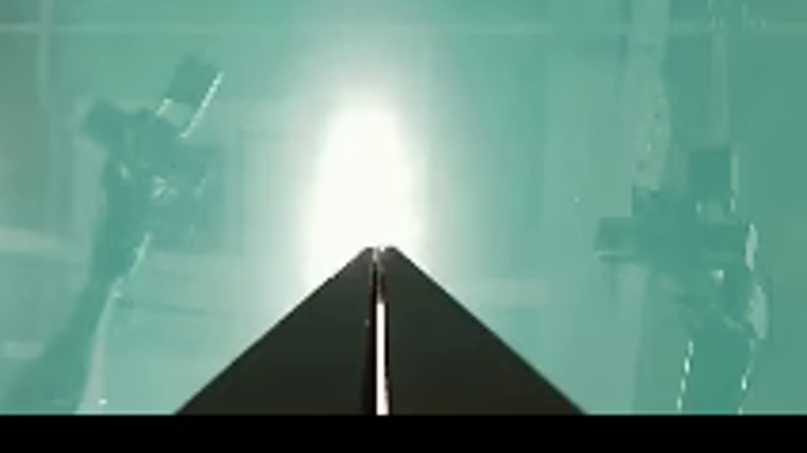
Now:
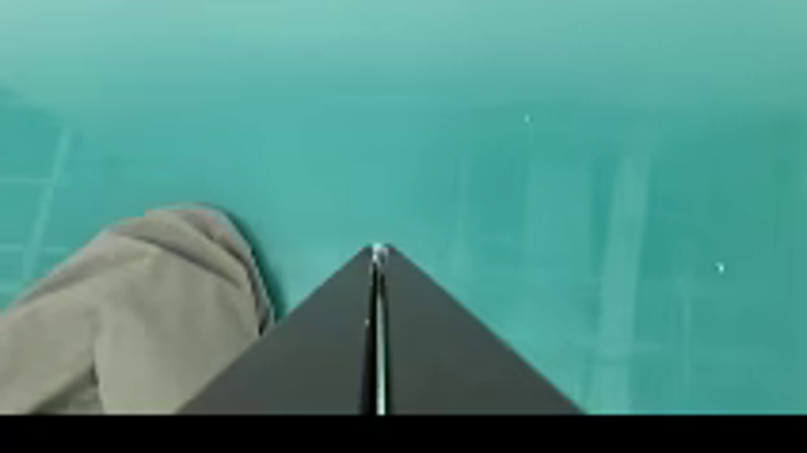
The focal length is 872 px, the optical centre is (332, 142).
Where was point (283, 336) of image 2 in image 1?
on the gripper
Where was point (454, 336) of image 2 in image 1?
on the gripper
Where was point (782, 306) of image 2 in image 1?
out of view
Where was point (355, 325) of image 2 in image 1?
on the gripper
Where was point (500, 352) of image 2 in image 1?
on the gripper
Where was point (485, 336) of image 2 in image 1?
on the gripper
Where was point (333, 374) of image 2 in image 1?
on the gripper
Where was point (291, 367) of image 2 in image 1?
on the gripper
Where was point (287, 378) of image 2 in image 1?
on the gripper
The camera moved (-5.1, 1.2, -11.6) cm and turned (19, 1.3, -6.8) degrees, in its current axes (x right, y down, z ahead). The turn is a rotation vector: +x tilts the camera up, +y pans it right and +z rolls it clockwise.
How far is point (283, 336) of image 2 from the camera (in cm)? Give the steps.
In image 1: it moves with the camera, so can't triangulate
Estimated depth ~ 12.5 cm
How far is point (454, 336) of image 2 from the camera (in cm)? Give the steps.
In image 1: it moves with the camera, so can't triangulate
Estimated depth ~ 12.4 cm
